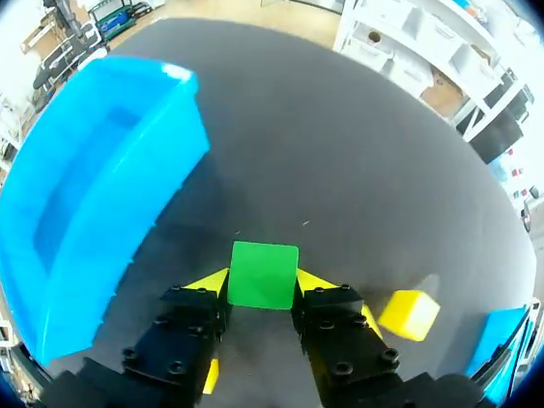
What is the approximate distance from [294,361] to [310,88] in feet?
0.774

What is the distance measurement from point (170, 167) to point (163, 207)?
0.034 metres

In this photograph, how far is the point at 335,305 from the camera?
70 millimetres

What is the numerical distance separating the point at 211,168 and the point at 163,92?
0.068 metres

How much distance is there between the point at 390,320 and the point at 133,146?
0.189m

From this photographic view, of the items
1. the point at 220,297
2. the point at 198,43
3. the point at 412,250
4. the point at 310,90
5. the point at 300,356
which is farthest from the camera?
the point at 198,43

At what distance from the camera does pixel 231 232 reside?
5.35 inches

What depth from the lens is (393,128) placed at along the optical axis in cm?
17.0

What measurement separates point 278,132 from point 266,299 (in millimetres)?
126

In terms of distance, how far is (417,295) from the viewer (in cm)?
10.0

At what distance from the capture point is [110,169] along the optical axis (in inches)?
2.89

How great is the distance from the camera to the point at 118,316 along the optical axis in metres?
0.109

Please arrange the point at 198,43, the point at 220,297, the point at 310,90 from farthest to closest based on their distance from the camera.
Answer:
the point at 198,43
the point at 310,90
the point at 220,297

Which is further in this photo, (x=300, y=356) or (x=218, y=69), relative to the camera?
(x=218, y=69)

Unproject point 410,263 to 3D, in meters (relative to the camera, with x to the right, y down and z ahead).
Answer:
(0.110, 0.048, 0.131)

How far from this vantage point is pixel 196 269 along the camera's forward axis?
5.01 inches

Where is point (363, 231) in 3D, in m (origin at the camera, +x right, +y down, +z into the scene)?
(0.067, 0.020, 0.138)

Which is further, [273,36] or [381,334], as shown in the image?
[273,36]

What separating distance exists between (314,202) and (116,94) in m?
0.211

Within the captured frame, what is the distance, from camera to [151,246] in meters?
0.130

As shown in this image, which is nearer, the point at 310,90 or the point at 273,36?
the point at 310,90

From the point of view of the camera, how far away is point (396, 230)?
13.9 centimetres

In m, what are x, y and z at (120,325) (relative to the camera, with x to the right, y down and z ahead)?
(-0.120, 0.098, 0.107)
